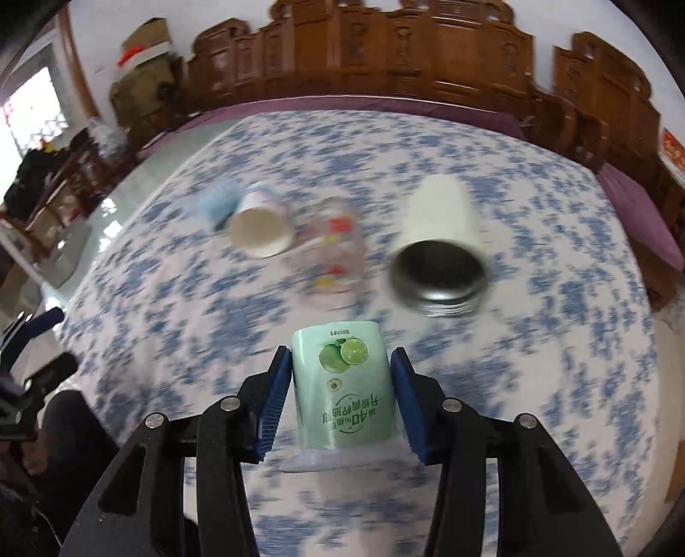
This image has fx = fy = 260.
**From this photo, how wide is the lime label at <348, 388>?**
4 cm

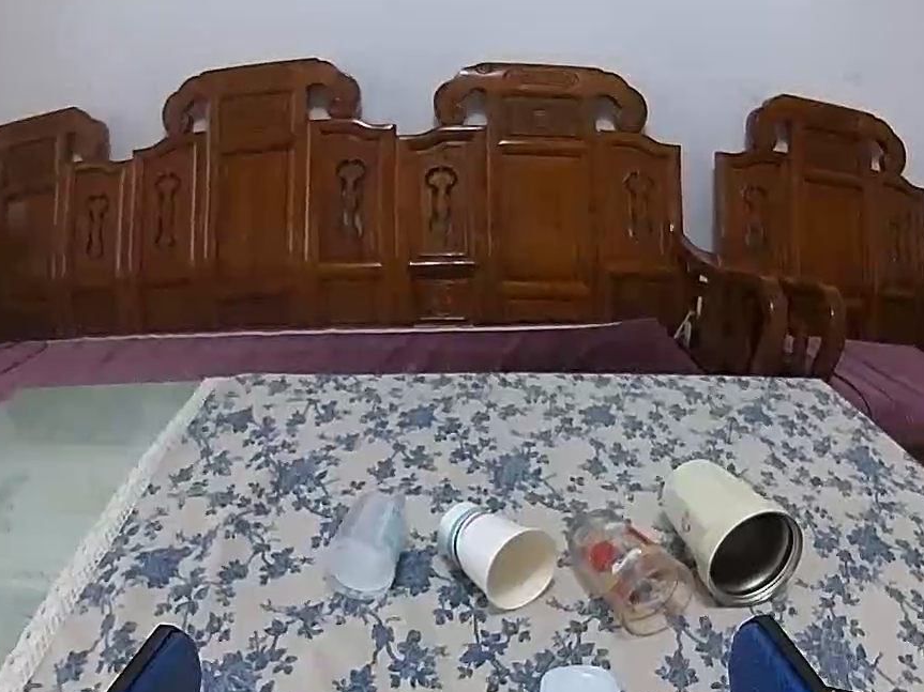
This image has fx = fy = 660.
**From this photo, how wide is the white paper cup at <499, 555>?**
6 cm

